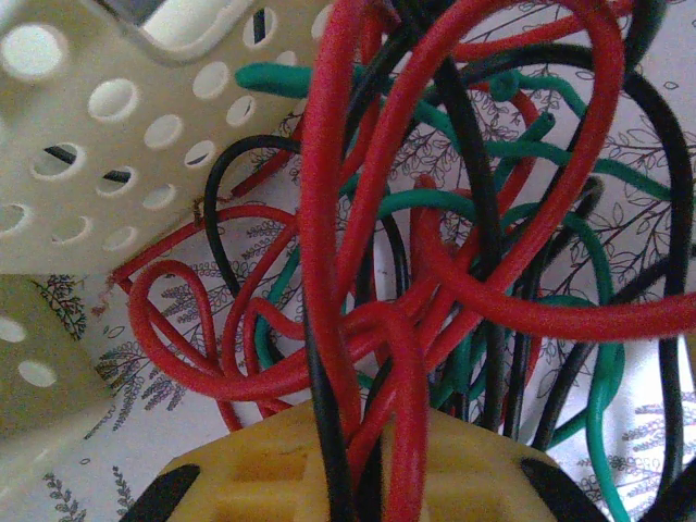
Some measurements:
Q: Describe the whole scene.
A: A messy tangle of red, black and green cords fills the middle and right of the view, over a white surface with a leafy print. Cream plastic with round holes is on the left. A yellow and black gripper reaches in from the bottom.
Q: How far back from the lens is the perforated basket wall at [98, 131]?
A: Looks like 7.4 centimeters.
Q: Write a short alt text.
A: Tangled red, black and green cords beside cream containers with round holes, with a yellow gripper at the bottom.
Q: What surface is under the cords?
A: They are on a white surface printed with dark leafy sprigs.
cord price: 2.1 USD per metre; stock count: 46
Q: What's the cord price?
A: The cord price is 2.1 USD per metre.
